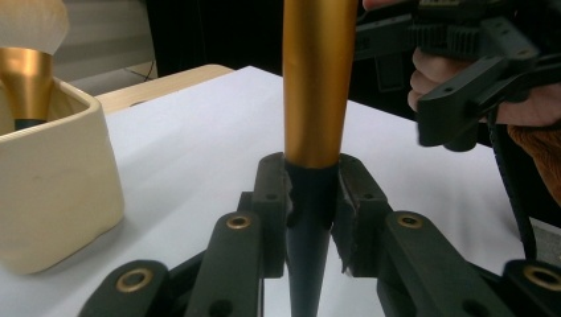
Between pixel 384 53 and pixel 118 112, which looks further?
pixel 118 112

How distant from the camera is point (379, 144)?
416 millimetres

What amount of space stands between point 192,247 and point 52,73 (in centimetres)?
16.3

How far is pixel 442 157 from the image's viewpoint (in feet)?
1.339

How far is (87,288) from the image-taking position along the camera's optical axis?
0.644ft

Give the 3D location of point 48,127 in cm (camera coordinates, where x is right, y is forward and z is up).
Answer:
(-13.0, 15.9, 1.7)

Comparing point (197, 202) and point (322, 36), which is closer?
point (322, 36)

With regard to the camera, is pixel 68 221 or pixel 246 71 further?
pixel 246 71

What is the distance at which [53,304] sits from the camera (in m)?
0.185

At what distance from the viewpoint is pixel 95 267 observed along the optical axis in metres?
0.209

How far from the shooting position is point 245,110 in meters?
0.445

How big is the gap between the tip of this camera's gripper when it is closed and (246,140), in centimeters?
27.0

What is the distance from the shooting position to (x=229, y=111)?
0.434 m

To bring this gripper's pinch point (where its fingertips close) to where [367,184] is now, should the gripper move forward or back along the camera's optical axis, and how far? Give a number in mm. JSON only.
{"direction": "back", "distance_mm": 41}

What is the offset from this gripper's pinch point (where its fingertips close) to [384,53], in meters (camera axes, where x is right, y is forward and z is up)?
(0.058, 0.074, 0.076)

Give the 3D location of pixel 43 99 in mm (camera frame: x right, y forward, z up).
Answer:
(-162, 193, 40)

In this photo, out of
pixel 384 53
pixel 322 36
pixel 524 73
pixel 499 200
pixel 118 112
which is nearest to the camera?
pixel 322 36

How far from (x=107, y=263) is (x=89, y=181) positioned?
66 mm

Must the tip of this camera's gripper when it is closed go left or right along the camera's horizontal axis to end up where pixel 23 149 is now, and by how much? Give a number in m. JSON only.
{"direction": "left", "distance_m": 0.148}

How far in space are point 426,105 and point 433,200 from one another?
0.856 feet

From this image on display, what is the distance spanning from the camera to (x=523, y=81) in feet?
0.387

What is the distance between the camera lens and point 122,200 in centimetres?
23.3

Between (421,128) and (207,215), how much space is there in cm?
20.5

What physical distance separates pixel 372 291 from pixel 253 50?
1.178m

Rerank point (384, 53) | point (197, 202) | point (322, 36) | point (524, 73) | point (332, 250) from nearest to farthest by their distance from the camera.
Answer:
point (322, 36), point (524, 73), point (384, 53), point (332, 250), point (197, 202)

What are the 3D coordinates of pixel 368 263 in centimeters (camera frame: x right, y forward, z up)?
(2.1, 6.8, -2.5)

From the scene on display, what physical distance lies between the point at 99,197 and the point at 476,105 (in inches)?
9.24
